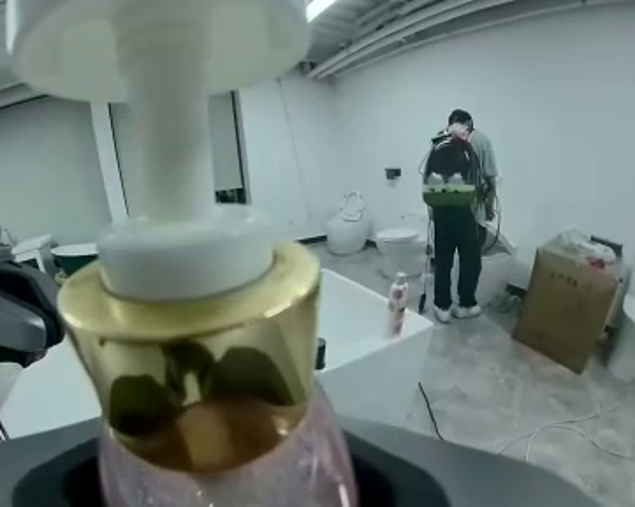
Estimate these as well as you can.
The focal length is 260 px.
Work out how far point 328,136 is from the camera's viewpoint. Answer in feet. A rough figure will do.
12 ft
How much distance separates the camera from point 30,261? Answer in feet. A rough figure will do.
5 ft
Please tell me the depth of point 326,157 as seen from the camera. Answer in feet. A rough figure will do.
13 ft
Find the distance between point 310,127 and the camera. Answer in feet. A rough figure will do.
12 ft
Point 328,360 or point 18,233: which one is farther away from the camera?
Point 18,233
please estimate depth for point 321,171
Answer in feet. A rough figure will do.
13 ft
